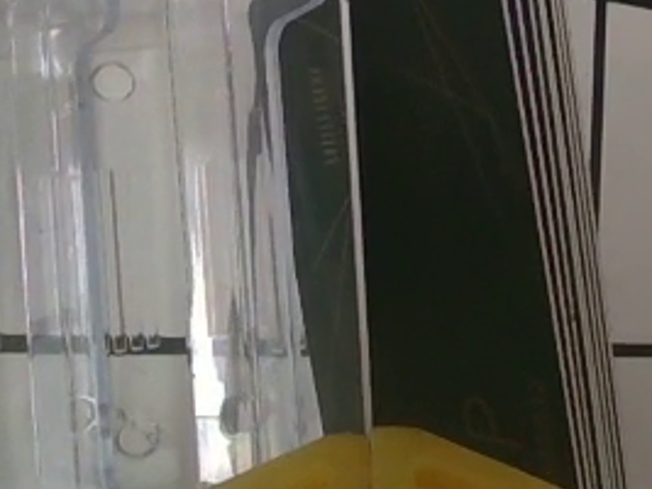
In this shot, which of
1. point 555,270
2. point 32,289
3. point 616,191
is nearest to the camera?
point 555,270

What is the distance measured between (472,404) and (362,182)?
0.109 ft

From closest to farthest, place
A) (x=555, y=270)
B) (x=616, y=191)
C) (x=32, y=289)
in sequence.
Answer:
(x=555, y=270), (x=32, y=289), (x=616, y=191)

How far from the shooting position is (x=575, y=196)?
0.400 feet

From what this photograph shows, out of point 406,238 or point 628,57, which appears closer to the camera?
point 406,238

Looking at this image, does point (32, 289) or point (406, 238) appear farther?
point (32, 289)

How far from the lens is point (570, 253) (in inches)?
4.74

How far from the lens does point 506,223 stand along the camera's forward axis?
0.405ft

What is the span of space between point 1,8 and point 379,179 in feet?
0.360

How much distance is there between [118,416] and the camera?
0.215 metres

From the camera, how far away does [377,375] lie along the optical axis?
137 millimetres

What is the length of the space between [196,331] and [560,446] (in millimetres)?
115

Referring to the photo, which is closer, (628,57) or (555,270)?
(555,270)

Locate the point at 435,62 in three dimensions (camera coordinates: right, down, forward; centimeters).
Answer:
(1.5, -2.4, 12.7)

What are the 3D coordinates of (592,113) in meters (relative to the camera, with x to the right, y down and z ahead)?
(0.074, -0.036, 0.264)

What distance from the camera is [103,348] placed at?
8.39 inches

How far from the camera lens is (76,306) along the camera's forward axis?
0.210 m

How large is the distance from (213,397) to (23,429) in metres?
0.041

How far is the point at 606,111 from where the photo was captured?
0.266 m

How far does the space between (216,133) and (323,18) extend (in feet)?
0.294

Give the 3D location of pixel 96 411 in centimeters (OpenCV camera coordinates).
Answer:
(-4.9, 3.5, 21.3)

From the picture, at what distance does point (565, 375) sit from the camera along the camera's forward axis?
120 mm

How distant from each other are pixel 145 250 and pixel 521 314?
0.113m
